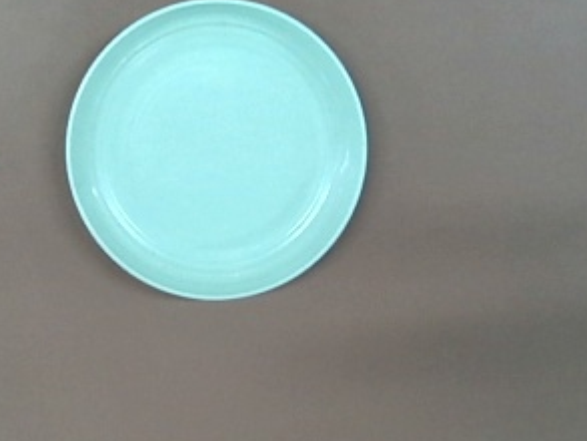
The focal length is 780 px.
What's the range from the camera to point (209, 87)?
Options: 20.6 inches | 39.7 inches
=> 20.6 inches
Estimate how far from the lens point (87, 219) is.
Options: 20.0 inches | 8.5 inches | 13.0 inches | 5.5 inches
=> 20.0 inches
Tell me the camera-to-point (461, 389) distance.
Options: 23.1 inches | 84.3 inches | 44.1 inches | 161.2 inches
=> 23.1 inches
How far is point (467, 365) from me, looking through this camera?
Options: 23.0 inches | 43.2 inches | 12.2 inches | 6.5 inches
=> 23.0 inches
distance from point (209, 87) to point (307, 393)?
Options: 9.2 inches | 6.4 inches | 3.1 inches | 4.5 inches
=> 9.2 inches
